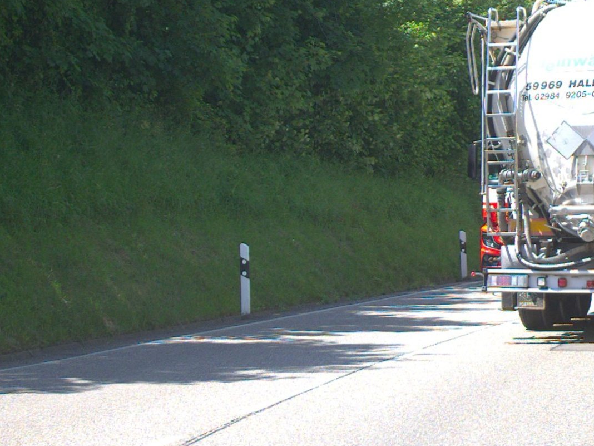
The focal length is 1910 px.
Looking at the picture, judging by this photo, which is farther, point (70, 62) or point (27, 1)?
point (70, 62)

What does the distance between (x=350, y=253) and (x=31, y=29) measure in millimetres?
8126

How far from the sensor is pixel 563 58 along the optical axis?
20.4m

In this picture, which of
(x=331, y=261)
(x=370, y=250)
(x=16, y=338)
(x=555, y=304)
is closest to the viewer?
(x=16, y=338)

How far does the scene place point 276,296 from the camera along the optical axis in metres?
30.0

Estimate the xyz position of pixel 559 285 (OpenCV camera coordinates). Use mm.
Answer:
(2803, 660, 20294)

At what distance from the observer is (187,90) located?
1403 inches

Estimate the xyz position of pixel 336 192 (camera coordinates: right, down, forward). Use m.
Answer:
(0.79, -0.61, 38.35)

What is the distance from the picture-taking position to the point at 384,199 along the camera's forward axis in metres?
42.2

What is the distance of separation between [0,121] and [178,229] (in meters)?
3.17

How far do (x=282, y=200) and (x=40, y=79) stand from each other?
5.51m

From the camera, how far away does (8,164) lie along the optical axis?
85.5ft

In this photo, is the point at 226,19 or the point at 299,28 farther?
the point at 299,28

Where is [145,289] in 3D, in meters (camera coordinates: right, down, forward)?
(-2.03, 0.89, 25.69)

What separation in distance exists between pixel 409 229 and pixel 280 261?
10699 millimetres

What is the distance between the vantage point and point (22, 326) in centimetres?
2156

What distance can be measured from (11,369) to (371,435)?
6.98 m

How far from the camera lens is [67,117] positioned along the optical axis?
98.8 feet

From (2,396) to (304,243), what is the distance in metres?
18.2

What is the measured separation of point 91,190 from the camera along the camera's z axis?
27279 millimetres

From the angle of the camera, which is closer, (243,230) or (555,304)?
(555,304)

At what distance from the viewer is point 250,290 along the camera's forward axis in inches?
1139

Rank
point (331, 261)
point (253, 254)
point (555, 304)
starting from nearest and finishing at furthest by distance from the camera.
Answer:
1. point (555, 304)
2. point (253, 254)
3. point (331, 261)
